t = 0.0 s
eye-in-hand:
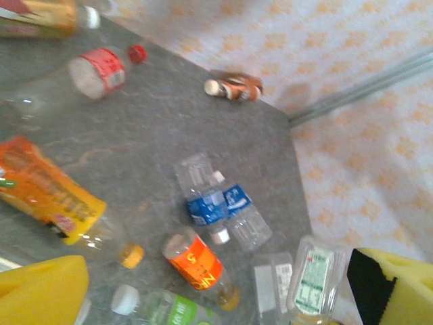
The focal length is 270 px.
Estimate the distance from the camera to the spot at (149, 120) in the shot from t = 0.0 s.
Roughly 480 millimetres from the viewpoint.
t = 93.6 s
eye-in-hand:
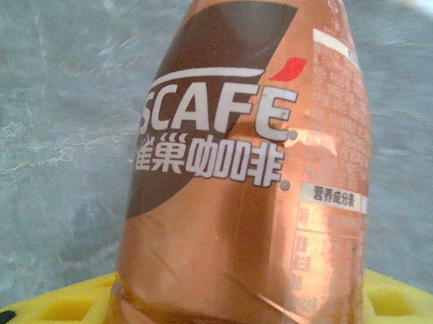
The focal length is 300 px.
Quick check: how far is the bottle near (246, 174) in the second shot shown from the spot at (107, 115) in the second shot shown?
Straight line: 168 millimetres.
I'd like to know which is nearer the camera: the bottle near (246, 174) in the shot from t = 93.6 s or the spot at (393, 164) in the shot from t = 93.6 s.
The bottle near (246, 174) in the shot from t = 93.6 s is nearer.
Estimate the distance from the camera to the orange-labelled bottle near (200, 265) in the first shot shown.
392 millimetres.
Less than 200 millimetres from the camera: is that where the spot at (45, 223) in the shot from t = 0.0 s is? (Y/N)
N.
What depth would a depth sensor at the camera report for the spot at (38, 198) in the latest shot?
Estimated at 185 millimetres.
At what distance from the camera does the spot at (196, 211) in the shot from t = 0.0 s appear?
The camera is 449 millimetres from the spot at (196, 211) in the shot from t = 0.0 s.
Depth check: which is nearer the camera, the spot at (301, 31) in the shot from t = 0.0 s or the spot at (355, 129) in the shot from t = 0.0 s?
Closer: the spot at (301, 31) in the shot from t = 0.0 s
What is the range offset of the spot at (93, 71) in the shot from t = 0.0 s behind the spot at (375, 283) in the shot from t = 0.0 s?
Around 285 millimetres, I think.
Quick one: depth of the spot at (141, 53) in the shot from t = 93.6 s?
Its depth is about 208 millimetres.
